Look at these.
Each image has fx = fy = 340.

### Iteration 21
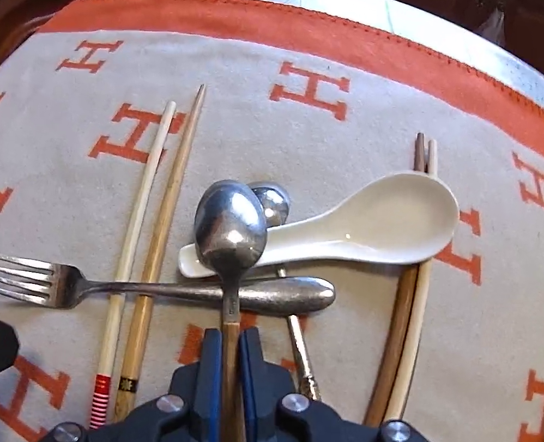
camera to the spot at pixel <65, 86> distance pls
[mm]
Its depth is about 193 mm.
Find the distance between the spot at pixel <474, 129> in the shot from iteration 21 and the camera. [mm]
Roughly 198 mm.

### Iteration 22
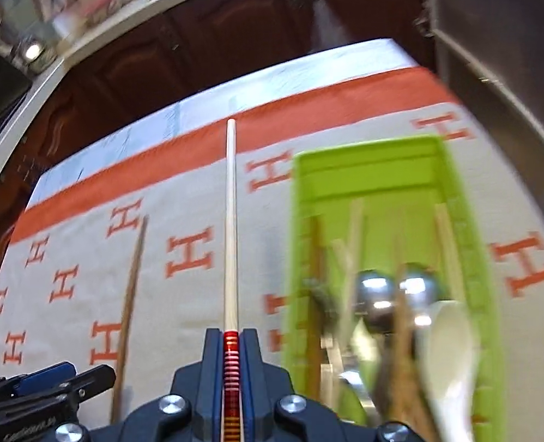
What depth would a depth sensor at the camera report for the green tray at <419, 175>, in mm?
Maybe 246 mm.

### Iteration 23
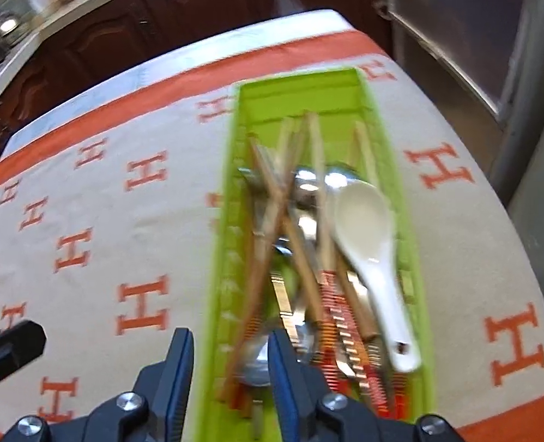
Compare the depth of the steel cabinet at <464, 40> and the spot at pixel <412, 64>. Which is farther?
The spot at pixel <412, 64> lies farther out.
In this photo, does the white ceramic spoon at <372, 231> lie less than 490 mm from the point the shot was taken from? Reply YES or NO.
YES
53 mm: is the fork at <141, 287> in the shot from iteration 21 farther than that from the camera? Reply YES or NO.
YES
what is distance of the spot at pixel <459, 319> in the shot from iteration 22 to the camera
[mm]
About 157 mm.
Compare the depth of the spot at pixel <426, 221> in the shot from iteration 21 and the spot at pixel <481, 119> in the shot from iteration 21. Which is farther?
The spot at pixel <481, 119> in the shot from iteration 21, it's more distant.
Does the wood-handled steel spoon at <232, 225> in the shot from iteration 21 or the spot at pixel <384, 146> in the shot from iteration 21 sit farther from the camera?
The spot at pixel <384, 146> in the shot from iteration 21, it's more distant.
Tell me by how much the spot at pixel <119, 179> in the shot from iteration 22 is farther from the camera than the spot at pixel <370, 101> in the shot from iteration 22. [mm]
Close to 69 mm.
